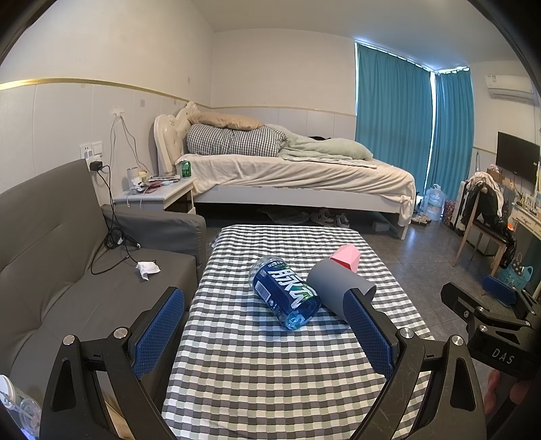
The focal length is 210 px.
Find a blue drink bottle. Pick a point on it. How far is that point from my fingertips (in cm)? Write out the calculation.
Where the fingertips would meet: at (262, 286), depth ≈ 13.1 cm
Blue drink bottle: at (286, 293), depth ≈ 26.7 cm
Ahead = object depth - fingertip depth = 26.7 - 13.1 = 13.6 cm
Right of the fingertips ≈ 3.1 cm
Down from the fingertips ≈ 4.6 cm
Distance = √(ahead² + right² + down²) = √(13.6² + 3.1² + 4.6²) = 14.7 cm
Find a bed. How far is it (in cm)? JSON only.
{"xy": [291, 169], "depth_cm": 144.9}
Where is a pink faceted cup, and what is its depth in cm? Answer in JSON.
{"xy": [345, 258], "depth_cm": 34.9}
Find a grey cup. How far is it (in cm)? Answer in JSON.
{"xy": [333, 281], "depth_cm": 28.8}
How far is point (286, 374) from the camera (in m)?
0.214
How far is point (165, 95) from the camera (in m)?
1.373
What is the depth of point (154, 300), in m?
0.568
